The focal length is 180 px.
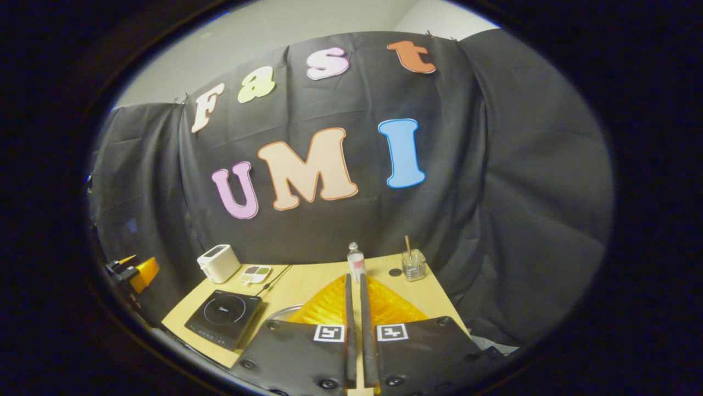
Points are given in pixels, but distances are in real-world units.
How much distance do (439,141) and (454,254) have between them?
2.262 ft

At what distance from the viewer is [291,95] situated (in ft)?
1.934

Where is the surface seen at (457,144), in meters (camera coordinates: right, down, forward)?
(0.475, -0.298, 0.651)

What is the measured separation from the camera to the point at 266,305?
520mm

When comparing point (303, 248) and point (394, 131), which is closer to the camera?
point (394, 131)

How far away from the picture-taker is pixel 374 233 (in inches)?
30.69

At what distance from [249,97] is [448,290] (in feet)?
5.371

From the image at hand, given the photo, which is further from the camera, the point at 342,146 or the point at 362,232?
the point at 362,232

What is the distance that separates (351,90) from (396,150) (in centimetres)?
35.4

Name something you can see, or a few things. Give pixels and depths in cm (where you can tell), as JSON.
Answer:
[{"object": "cooktop", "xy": [224, 316]}, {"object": "toaster", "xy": [218, 263], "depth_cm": 64.9}]

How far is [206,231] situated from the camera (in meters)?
0.775

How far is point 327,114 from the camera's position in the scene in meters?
0.628

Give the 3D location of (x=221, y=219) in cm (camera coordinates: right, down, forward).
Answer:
(-69.8, 9.8, 75.1)

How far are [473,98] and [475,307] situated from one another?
53.35 inches

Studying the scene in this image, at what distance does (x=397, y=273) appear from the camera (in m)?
0.645

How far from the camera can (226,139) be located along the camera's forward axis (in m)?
0.633

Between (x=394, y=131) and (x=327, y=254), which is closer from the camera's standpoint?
(x=394, y=131)

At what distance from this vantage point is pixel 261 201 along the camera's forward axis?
71.6 cm
